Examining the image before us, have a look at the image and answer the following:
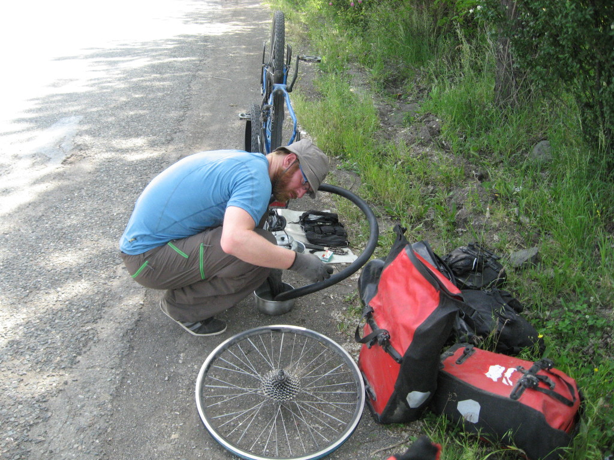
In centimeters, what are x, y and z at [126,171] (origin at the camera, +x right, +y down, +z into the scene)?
(-180, -58, 484)

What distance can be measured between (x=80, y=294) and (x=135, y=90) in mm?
4650

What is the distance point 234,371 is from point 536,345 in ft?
5.72

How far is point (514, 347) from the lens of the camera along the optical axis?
2.78 meters

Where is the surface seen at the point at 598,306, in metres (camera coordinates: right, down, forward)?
(1.80, 0.48, 3.00)

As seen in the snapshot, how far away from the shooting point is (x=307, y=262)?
282cm

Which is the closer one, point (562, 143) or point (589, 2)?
point (589, 2)

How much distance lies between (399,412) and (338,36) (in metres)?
7.83

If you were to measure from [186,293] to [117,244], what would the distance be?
112 cm

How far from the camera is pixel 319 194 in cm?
480

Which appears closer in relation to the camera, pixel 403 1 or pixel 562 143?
pixel 562 143

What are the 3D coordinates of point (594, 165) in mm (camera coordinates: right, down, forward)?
(2210, -495, 3732)

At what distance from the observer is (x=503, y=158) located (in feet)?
14.8

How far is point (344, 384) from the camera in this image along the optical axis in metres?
2.74

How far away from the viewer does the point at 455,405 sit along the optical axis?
2.40m

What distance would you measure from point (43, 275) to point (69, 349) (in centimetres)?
81

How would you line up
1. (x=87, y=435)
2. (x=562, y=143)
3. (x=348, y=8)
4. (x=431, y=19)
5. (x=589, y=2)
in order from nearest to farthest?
(x=87, y=435) < (x=589, y=2) < (x=562, y=143) < (x=431, y=19) < (x=348, y=8)

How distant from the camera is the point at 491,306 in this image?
2.92m

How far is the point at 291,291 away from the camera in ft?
10.0

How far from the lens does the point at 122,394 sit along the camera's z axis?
2623mm

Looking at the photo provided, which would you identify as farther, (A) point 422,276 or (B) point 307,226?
(B) point 307,226

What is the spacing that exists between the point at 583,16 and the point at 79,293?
154 inches

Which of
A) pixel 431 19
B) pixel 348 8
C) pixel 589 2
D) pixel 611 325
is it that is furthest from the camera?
pixel 348 8
